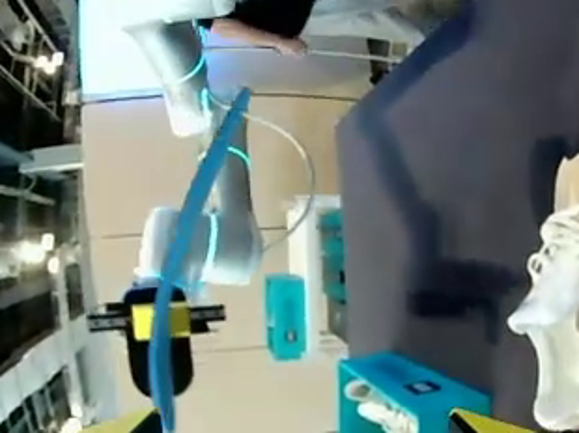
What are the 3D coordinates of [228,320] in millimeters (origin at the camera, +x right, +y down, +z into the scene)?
(-391, 653, 2434)

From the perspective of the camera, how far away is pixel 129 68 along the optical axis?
187.4 cm

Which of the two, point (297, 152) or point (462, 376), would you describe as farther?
point (297, 152)

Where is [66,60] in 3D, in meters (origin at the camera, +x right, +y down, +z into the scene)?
(-4.223, -3.092, 6.260)

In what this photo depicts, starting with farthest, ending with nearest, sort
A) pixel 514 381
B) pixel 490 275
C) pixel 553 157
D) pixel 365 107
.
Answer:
pixel 365 107 > pixel 490 275 > pixel 514 381 > pixel 553 157

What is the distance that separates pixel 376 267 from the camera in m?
0.947

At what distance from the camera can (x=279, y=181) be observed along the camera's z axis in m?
2.360

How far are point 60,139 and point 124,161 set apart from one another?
18.737 feet

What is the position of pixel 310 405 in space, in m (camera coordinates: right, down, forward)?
(0.149, 1.371, 2.634)

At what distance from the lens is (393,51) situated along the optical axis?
7.711ft

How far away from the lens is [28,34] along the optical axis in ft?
17.263

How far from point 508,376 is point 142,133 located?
2167 mm

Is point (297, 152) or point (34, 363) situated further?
point (34, 363)

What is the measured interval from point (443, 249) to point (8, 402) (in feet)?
21.980

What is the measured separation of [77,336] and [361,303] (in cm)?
770.6

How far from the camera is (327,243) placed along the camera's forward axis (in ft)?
6.696

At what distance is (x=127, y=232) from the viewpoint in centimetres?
221.8

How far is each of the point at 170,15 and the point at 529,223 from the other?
0.543 meters

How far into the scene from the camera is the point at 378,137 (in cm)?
91.8

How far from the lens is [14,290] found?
573.1 centimetres

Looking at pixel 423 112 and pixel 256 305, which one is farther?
pixel 256 305

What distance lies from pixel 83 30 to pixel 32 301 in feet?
21.926

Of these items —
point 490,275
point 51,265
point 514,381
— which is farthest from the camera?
point 51,265
